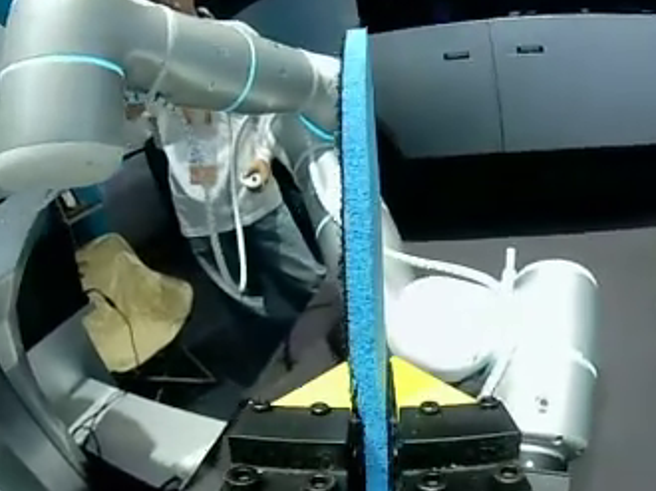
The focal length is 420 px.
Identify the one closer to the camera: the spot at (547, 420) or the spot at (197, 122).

The spot at (547, 420).

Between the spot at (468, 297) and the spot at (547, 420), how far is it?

0.134 metres.

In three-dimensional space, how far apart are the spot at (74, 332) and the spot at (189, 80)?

0.976 metres.

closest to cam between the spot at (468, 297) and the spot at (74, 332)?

The spot at (468, 297).

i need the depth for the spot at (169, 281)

1.788 metres.

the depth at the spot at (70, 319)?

1.020 metres.

